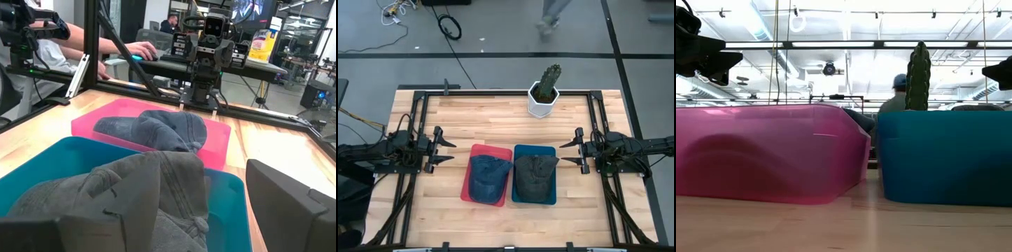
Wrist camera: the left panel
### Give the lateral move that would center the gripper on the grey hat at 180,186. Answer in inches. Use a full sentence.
Taken left-right from the claw, the grey hat at 180,186 is located 0.6 in to the left.

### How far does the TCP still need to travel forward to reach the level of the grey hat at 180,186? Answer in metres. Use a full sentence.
The approach-axis offset between the TCP and the grey hat at 180,186 is 0.109 m.

